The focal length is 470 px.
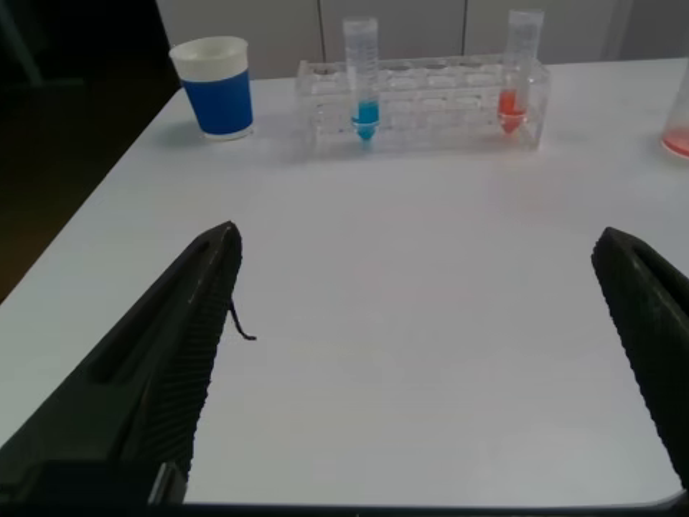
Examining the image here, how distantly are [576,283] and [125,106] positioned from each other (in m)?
2.887

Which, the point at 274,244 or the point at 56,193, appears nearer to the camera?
the point at 274,244

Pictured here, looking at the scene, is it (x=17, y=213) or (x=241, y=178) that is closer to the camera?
(x=241, y=178)

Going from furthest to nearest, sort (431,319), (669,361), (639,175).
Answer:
(639,175)
(431,319)
(669,361)

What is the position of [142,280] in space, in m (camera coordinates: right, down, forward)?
(-0.147, 0.016, 0.349)

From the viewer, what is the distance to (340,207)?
40.3cm

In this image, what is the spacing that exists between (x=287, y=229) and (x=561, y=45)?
3.462ft

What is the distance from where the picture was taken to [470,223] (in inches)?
14.56

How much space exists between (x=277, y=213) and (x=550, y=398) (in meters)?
0.258

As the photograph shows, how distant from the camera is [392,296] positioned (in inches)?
12.39

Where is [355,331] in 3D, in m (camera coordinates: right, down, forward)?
(0.007, 0.046, 0.295)

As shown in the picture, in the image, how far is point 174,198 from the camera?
1.425ft

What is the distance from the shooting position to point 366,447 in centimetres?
23.5

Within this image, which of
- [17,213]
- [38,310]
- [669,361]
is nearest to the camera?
[669,361]

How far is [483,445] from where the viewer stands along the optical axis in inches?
9.02

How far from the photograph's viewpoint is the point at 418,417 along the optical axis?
0.802 ft

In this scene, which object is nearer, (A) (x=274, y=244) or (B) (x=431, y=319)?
(B) (x=431, y=319)

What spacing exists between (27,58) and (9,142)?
39.06 inches

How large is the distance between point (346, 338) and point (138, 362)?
217 mm

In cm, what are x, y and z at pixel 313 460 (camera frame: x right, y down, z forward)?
(-1.5, 10.1, 23.3)

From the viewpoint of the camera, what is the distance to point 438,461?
0.226 metres

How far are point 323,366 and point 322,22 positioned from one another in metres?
1.208

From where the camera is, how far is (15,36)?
3010 millimetres
